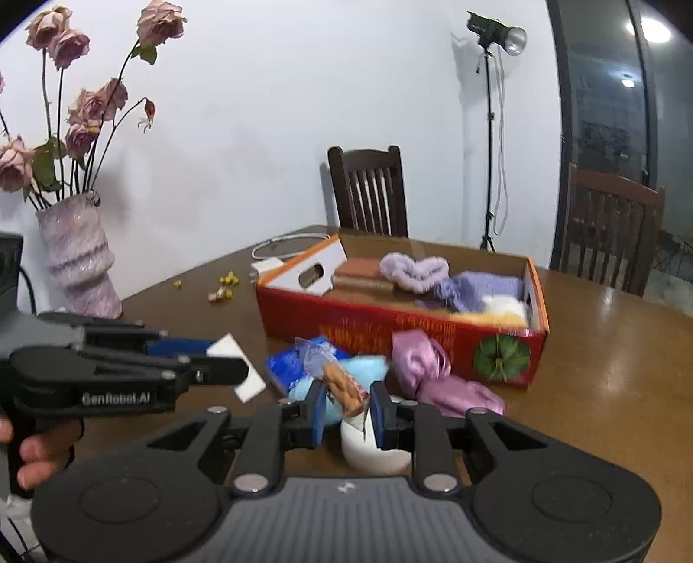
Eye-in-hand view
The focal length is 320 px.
[INFO] estimated depth of the table seen at (607, 368): 293mm
[INFO] camera range to the spot at (399, 322): 313mm
[INFO] the spot at (474, 420) depth from viewpoint: 83mm
[INFO] lens-to-spot at (328, 310) distance: 344mm
[INFO] straight-line distance the table seen at (607, 368) to the spot at (399, 322): 269mm
[INFO] camera range to the spot at (370, 172): 1027mm
[INFO] more distant: the spot at (345, 299) or the spot at (584, 256): the spot at (584, 256)
